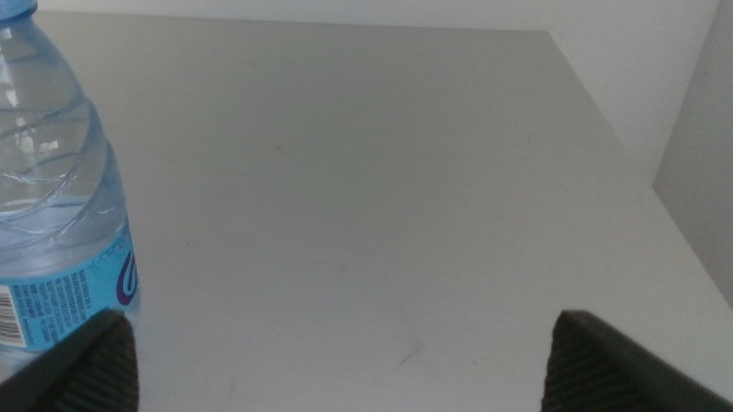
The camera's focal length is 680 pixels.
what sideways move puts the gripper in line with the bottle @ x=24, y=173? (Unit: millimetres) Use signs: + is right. -101
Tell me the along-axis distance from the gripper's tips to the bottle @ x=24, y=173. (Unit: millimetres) 110
